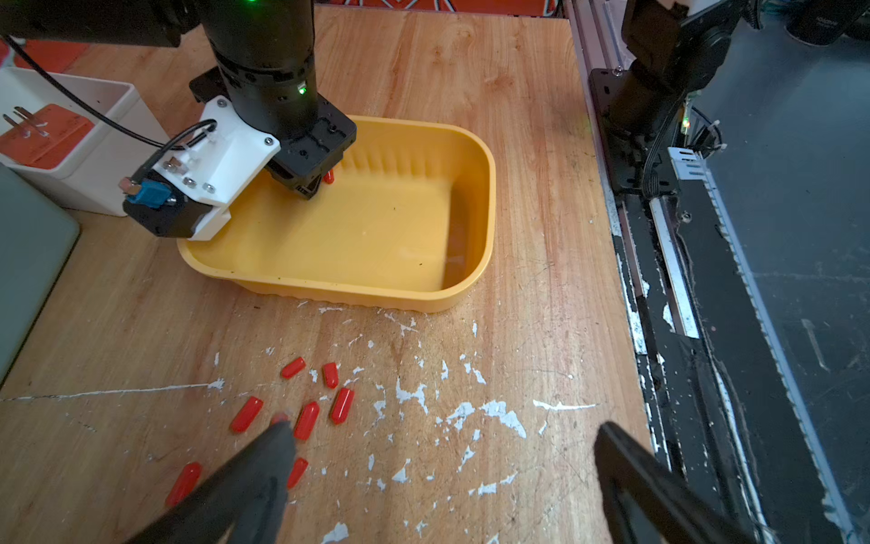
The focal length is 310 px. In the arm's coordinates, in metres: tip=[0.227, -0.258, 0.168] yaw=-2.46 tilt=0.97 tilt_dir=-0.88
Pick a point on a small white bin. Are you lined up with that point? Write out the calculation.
Small white bin: pixel (79, 184)
Going straight down, the gripper lands at: (441, 438)
Error right in the picture ≈ -0.315 m
Error up in the picture ≈ 0.181 m
Picture right, in the arm's axes = (cos(yaw), sin(yaw)) = (cos(-2.46), sin(-2.46)) = (-0.777, -0.630)
Picture up, in the arm's axes = (-sin(yaw), cos(yaw)) = (0.630, -0.777)
Move = error right × picture right + error up × picture up = -0.315 × (-0.777, -0.630) + 0.181 × (0.630, -0.777) = (0.359, 0.058) m
Goal = tip + move = (0.227, -0.258) + (0.359, 0.058) = (0.586, -0.200) m
Length of the move = √(0.359² + 0.058²) = 0.364 m
Lined up (within 0.02 m)? 0.364 ≥ 0.02, so no
